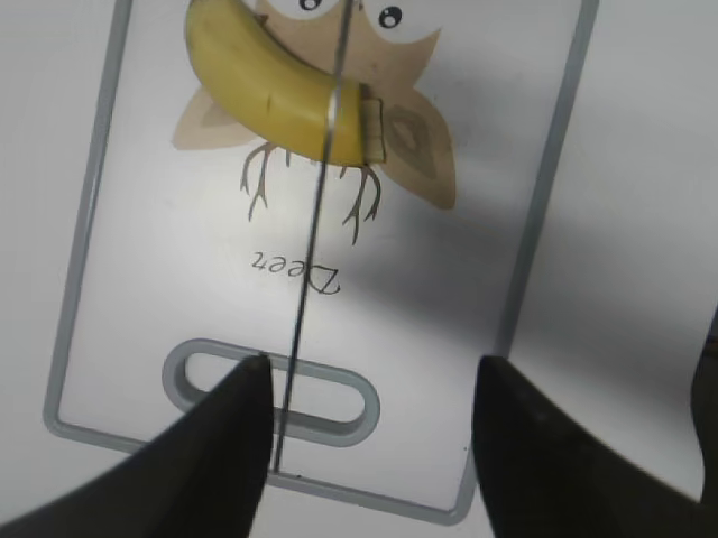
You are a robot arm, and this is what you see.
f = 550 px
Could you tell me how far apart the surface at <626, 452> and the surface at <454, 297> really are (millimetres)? 123 mm
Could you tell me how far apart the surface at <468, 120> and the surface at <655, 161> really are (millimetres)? 94 mm
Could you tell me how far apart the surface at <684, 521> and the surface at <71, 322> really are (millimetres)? 276 mm
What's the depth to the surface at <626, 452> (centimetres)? 28.7 cm
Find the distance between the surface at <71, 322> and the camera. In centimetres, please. 27.3 cm
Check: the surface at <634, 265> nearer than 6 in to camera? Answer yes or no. no
